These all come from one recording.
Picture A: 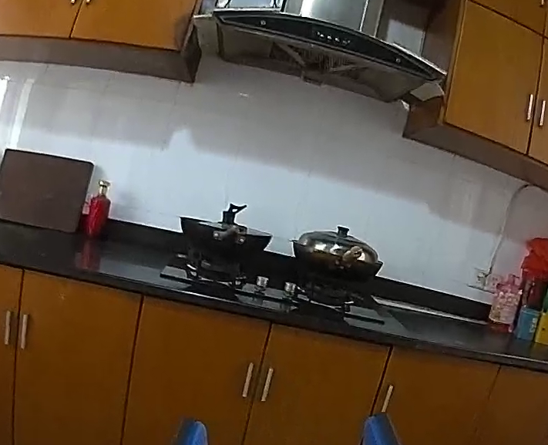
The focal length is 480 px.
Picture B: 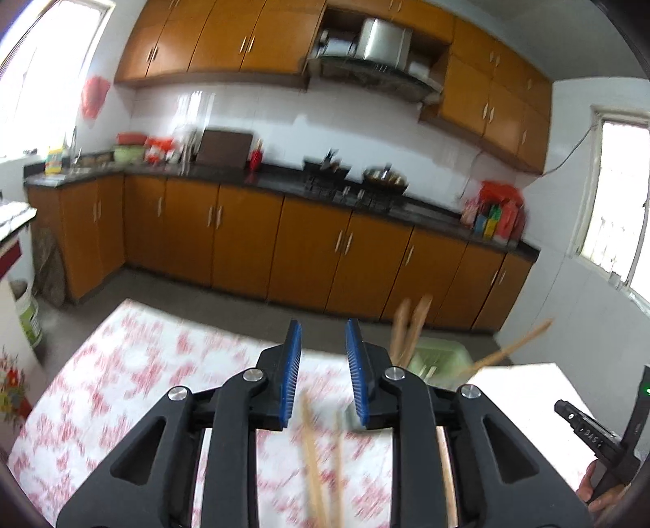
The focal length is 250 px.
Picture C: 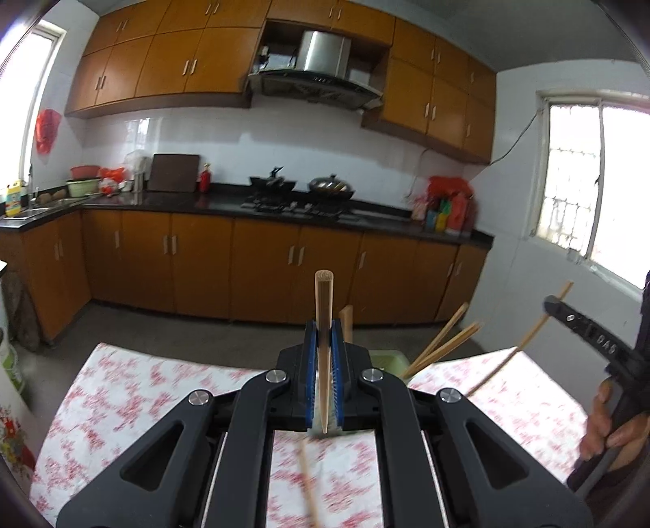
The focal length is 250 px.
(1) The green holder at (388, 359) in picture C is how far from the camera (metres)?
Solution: 0.34
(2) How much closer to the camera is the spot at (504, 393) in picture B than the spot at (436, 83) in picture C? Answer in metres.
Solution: 0.95
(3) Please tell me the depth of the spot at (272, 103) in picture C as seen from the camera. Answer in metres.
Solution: 1.53
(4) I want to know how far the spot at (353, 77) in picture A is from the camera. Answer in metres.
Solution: 1.69
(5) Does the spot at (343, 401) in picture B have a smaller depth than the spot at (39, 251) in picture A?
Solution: yes
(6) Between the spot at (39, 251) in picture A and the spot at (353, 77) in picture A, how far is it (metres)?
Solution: 1.22
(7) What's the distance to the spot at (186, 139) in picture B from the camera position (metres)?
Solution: 1.51
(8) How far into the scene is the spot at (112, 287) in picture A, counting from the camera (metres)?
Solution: 1.24
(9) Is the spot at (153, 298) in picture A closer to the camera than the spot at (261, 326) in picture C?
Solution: yes
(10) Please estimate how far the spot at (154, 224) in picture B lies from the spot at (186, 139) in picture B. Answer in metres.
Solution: 0.72
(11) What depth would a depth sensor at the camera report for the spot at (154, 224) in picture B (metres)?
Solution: 1.29
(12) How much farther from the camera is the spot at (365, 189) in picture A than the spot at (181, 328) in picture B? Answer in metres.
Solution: 1.48
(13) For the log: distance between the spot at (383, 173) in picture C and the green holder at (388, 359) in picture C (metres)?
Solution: 1.80
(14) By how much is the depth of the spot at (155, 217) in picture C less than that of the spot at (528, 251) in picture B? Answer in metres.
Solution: 0.34
